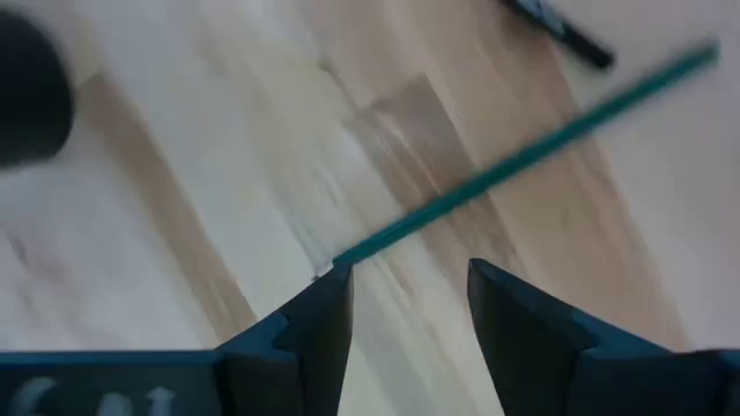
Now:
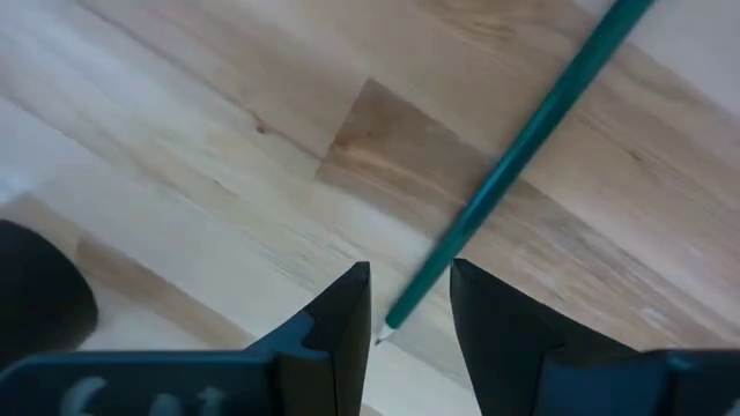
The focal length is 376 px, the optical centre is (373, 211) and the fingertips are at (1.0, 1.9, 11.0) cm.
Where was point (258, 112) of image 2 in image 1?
[330, 54]
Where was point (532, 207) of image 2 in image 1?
[485, 220]
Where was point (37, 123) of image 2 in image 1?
out of view
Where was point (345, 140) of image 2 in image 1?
[381, 106]
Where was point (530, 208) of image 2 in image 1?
[483, 221]
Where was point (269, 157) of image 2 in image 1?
[318, 90]
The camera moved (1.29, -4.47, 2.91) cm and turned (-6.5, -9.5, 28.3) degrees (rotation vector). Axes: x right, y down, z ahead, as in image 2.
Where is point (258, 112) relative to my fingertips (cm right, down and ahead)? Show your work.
Same point in image 1: (330, 54)
Lens distortion: small
With the camera's turn undone = (330, 54) rotated by (6.5, 9.5, -28.3) degrees = (308, 33)
Shift in y = 33 - 112 = -79 px
Pixels from centre = 33 - 211 = -178 px
Depth = (focal length × move down - pixels from centre × move ahead) / shift = (376 × (-4.47) - (-178) × 2.91) / (-79) = (-1680.72 - (-517.98)) / (-79) = -1162.74 / (-79) = 14.7 cm
Right of the camera = (x - centre x) × depth / focal length = (258 - 373) × 14.7 / 376 = -4.5 cm
Down from the camera = (y - centre y) × depth / focal length = (112 - 211) × 14.7 / 376 = -3.9 cm
Offset = (right, down, depth) - fingertips = (-4.5, -3.9, 14.7) - (1.0, 1.9, 11.0) = (-5.5, -5.8, 3.7) cm
If I closed now, would that point be between the fingertips? no
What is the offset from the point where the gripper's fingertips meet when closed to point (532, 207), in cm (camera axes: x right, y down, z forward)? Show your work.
Same point in image 1: (485, 220)
Lens distortion: small
With the camera's turn undone = (485, 220) rotated by (6.5, 9.5, -28.3) degrees = (536, 104)
Shift in y = 104 - 207 = -103 px
Pixels from centre = 104 - 211 = -107 px
Depth = (focal length × move down - pixels from centre × move ahead) / shift = (376 × (-4.47) - (-107) × 2.91) / (-103) = (-1680.72 - (-311.37)) / (-103) = -1369.35 / (-103) = 13.3 cm
Right of the camera = (x - centre x) × depth / focal length = (532 - 373) × 13.3 / 376 = 5.6 cm
Down from the camera = (y - centre y) × depth / focal length = (207 - 211) × 13.3 / 376 = -0.1 cm
Offset = (right, down, depth) - fingertips = (5.6, -0.1, 13.3) - (1.0, 1.9, 11.0) = (4.6, -2.0, 2.3) cm
If I closed now, would that point be between the fingertips? no
